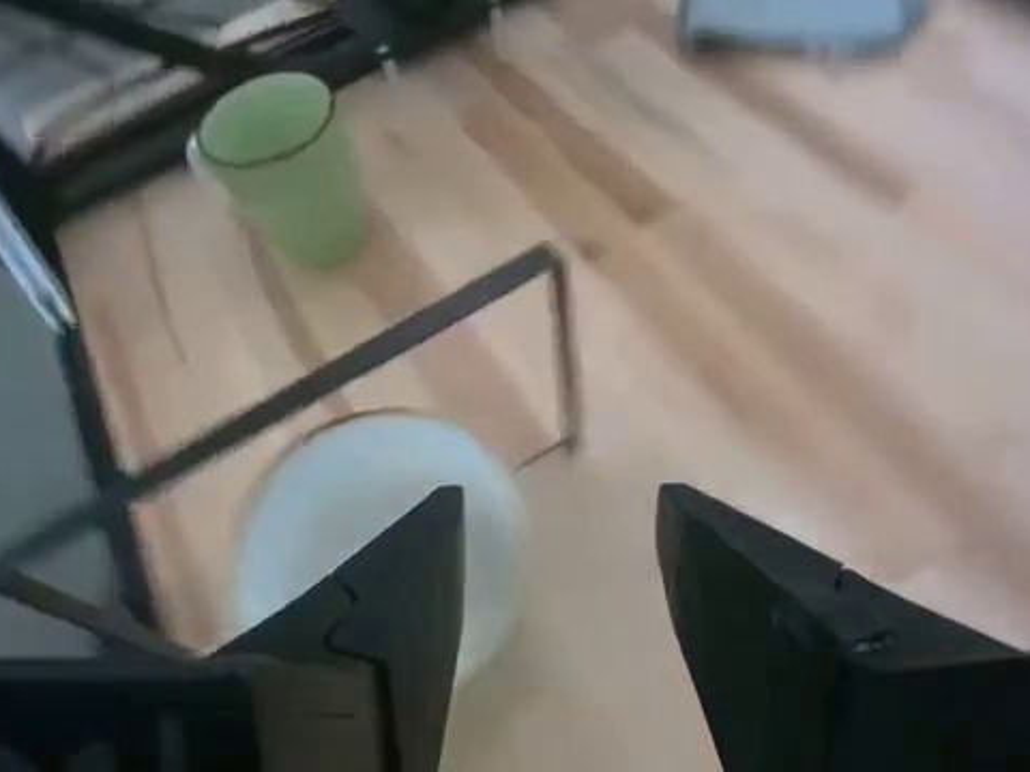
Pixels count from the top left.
I'm curious how wide the bright green ceramic mug is. I need it in centimetres.

8.4

